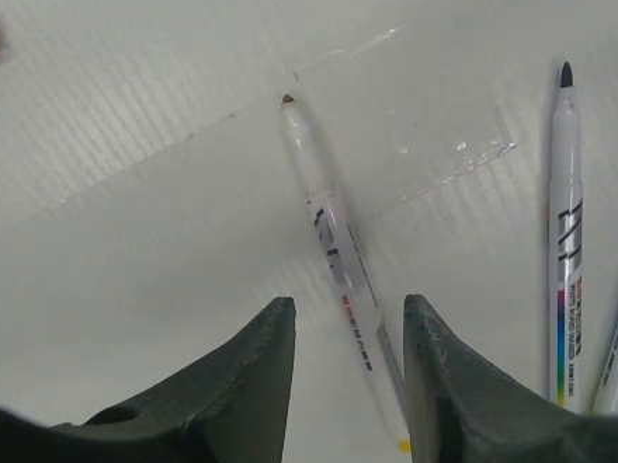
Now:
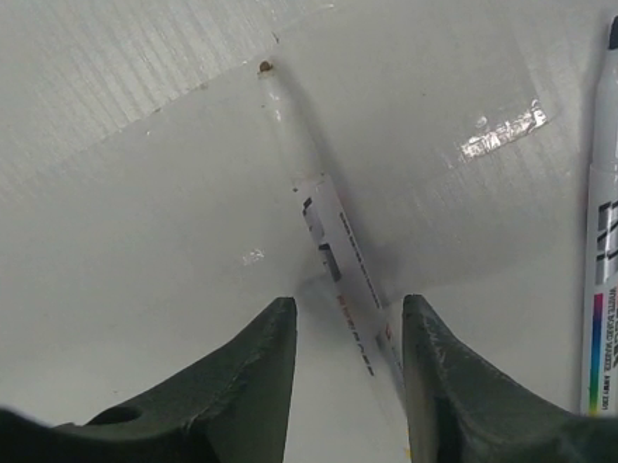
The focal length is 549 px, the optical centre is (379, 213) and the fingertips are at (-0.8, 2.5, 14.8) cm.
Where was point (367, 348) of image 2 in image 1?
[367, 345]
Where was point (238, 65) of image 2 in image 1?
[263, 97]
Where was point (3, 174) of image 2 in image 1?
[50, 192]
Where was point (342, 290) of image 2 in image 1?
[346, 291]
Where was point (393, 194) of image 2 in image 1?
[390, 206]
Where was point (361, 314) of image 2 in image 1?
[362, 313]
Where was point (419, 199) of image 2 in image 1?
[410, 211]
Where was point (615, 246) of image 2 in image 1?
[573, 247]
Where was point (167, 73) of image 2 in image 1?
[202, 104]
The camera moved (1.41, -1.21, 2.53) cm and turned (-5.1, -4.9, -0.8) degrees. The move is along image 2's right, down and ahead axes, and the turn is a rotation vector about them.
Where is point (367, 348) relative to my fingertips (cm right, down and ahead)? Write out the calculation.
Same point in image 1: (367, 345)
Lens distortion: small
Corrected for the turn = (367, 345) rotated by (5.1, 4.9, 0.8) degrees = (412, 295)
Parallax in y = 295 - 348 = -53 px
Pixels from centre = 295 - 213 = 82 px
Depth = (focal length · move down - pixels from centre · move ahead) / parallax = (549 · (-1.21) - 82 · 2.53) / (-53) = (-664.29 - 207.46) / (-53) = -871.75 / (-53) = 16.4 cm
Right of the camera = (x - centre x) · depth / focal length = (367 - 379) · 16.4 / 549 = -0.4 cm
Down from the camera = (y - centre y) · depth / focal length = (348 - 213) · 16.4 / 549 = 4.0 cm
From the fingertips = (right, down, depth) - fingertips = (-0.4, 4.0, 16.4) - (-0.8, 2.5, 14.8) = (0.4, 1.5, 1.6) cm
Would the fingertips close on that exact spot? no
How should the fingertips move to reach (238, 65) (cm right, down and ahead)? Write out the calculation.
Same point in image 1: (263, 97)
Lens distortion: small
Corrected for the turn = (263, 97) rotated by (5.1, 4.9, 0.8) degrees = (311, 46)
Parallax in x = 311 - 238 = 73 px
Pixels from centre = 311 - 379 = -68 px
Depth = (focal length · move right - pixels from centre · move ahead) / parallax = (549 · 1.41 - (-68) · 2.53) / 73 = (774.09 - (-172.04)) / 73 = 946.13 / 73 = 13.0 cm
Right of the camera = (x - centre x) · depth / focal length = (238 - 379) · 13.0 / 549 = -3.3 cm
Down from the camera = (y - centre y) · depth / focal length = (65 - 213) · 13.0 / 549 = -3.5 cm
From the fingertips = (right, down, depth) - fingertips = (-3.3, -3.5, 13.0) - (-0.8, 2.5, 14.8) = (-2.5, -6.0, -1.8) cm
Would the fingertips close on that exact spot? no
